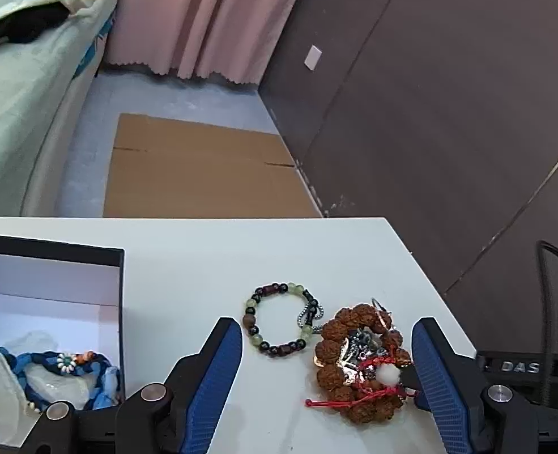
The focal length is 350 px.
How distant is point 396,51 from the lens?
2.830 feet

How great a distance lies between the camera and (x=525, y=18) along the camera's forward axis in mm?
503

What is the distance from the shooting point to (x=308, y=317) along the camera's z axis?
268 millimetres

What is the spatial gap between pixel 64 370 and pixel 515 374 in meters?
0.246

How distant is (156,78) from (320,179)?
37.96 inches

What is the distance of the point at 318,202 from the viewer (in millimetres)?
1182

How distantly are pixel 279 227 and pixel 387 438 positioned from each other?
213mm

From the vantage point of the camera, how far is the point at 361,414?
208 mm

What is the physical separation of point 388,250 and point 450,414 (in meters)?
0.313

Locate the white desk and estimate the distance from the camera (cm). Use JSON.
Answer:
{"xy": [186, 269], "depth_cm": 26.6}

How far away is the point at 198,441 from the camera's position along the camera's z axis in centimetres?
7.1

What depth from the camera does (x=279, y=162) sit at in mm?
1295

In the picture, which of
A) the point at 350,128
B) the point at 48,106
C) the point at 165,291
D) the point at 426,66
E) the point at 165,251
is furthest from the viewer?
the point at 350,128

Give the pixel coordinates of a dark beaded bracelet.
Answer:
(280, 321)

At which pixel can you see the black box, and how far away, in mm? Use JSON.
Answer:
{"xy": [39, 247], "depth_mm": 166}

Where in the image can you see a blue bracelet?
(61, 363)

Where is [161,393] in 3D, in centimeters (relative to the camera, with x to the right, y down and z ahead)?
(-3.0, 4.0, 7.6)

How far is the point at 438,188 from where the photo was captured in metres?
0.735

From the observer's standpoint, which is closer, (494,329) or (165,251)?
(165,251)

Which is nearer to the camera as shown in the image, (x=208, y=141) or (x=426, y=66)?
(x=426, y=66)

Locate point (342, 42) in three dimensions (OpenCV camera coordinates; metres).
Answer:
(0.206, -0.654, 1.094)
